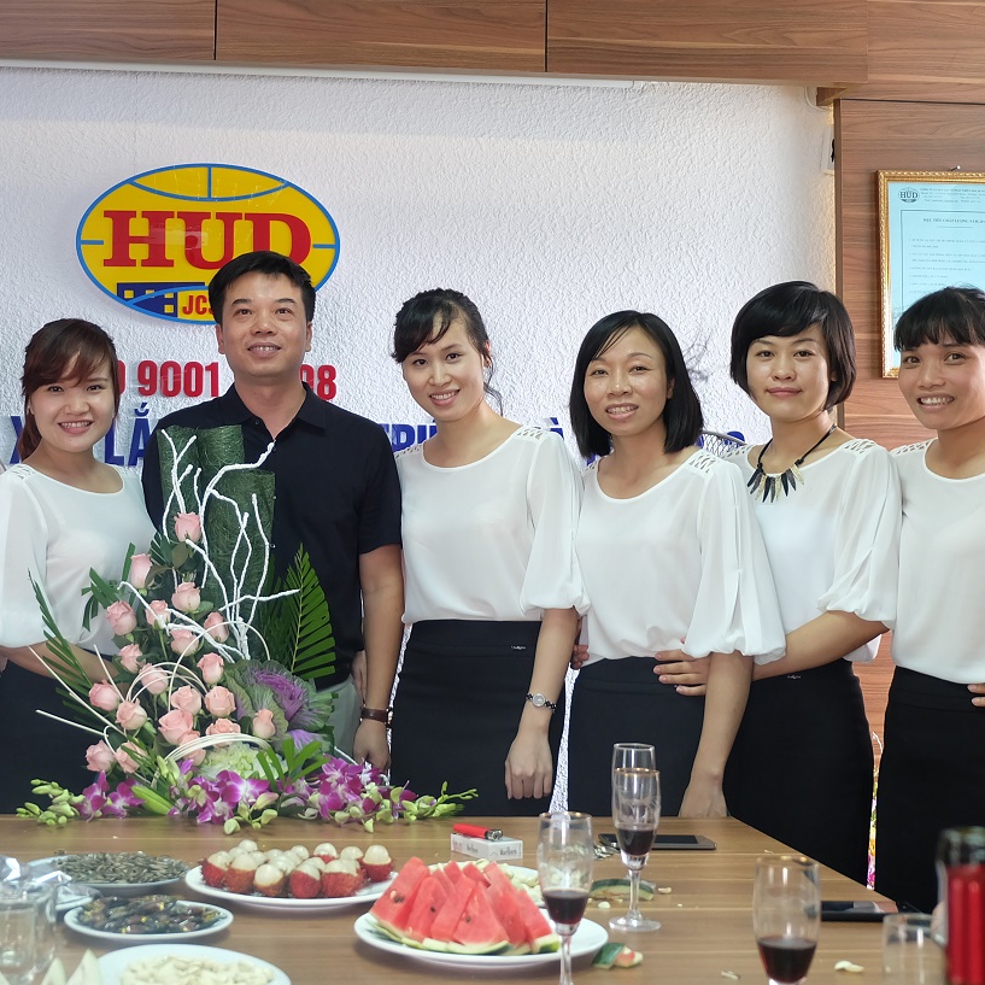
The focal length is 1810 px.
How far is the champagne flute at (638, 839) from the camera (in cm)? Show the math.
Edge pixels: (634, 767), (634, 932)
Physical span ≈ 18.5 cm
Span in pixels = 932 − 767 = 165 px
Distance = focal length × physical span / span in pixels = 1810 × 18.5 / 165 = 202.9 cm
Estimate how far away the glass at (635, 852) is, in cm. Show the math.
Edge pixels: (635, 766), (635, 932)
Physical span ≈ 18.5 cm
Span in pixels = 932 − 766 = 166 px
Distance = focal length × physical span / span in pixels = 1810 × 18.5 / 166 = 201.7 cm
